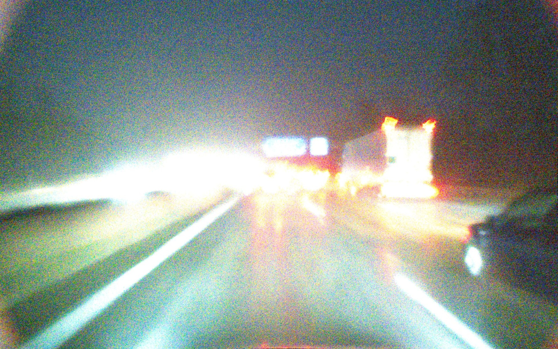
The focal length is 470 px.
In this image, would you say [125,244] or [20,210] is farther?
[125,244]

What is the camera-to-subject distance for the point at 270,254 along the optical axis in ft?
29.4

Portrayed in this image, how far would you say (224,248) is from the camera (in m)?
9.70

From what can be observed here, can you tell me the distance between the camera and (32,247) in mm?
6094

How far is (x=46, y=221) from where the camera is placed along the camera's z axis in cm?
662

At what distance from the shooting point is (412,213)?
2515cm

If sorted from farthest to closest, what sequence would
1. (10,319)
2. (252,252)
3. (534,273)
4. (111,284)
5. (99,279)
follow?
(252,252), (99,279), (111,284), (534,273), (10,319)

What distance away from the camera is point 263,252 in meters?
9.13

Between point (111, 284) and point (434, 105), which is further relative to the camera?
point (434, 105)

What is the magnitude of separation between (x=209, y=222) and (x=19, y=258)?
28.9 ft

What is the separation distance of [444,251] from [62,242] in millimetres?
6937

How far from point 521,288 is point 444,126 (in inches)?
803

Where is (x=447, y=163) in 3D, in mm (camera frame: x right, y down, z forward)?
(8718, -399, 25009)

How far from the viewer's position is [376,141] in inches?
990

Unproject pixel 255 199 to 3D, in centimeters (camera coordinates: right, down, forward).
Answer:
(-180, 169, 2951)

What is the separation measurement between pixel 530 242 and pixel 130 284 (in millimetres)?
5148

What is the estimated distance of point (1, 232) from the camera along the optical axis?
5.56m

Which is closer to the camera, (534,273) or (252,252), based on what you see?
(534,273)

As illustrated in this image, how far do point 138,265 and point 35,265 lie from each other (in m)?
1.84

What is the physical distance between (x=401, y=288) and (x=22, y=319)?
4635 millimetres

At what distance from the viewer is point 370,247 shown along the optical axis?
393 inches

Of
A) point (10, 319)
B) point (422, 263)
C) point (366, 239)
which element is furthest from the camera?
point (366, 239)

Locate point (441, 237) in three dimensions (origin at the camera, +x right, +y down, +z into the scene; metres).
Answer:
(3.89, 1.56, 11.59)
